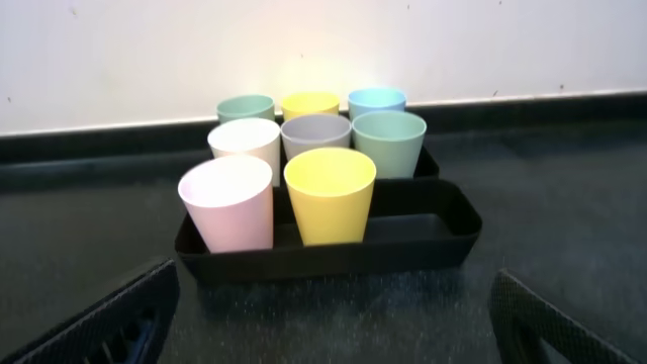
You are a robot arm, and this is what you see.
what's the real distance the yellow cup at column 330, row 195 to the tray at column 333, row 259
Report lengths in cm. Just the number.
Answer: 6.3
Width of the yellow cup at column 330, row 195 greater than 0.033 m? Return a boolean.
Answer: true
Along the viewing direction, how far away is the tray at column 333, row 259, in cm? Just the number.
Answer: 27.8
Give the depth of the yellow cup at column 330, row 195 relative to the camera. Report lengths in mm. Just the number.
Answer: 249
